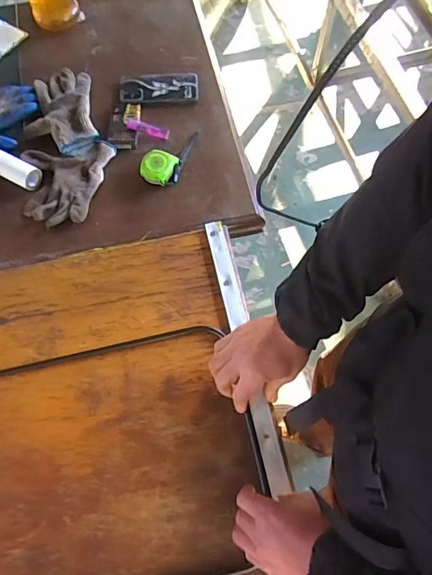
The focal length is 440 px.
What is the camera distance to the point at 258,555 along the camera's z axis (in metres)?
0.507

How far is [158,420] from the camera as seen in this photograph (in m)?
0.642

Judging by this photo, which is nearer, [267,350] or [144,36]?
[267,350]

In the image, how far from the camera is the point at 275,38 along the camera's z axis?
196.8cm

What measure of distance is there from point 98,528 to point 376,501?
0.388 meters

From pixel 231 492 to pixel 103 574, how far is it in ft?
0.634

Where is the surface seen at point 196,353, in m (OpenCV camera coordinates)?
(-0.030, 0.102, 0.674)

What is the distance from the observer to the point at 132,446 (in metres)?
0.629

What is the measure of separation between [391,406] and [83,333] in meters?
0.495

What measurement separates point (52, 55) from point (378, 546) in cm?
100.6

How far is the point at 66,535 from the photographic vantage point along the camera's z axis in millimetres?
584

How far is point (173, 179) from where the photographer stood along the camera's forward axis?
0.800 meters

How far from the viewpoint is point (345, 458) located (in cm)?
43.3

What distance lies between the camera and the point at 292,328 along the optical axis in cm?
54.1

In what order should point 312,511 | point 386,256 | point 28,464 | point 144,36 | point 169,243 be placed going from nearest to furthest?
point 386,256
point 312,511
point 28,464
point 169,243
point 144,36

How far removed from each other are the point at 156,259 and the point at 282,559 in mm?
462

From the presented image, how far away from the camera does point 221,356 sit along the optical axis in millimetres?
606

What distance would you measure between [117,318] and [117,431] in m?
0.174

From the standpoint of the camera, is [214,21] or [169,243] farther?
[214,21]

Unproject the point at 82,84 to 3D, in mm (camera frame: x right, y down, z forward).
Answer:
(-265, -401, 863)

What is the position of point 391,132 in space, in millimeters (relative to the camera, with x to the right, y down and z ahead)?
(718, -633, 1783)

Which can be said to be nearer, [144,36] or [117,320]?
[117,320]

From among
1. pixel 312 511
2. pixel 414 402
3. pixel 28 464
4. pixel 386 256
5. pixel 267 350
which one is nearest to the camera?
pixel 414 402
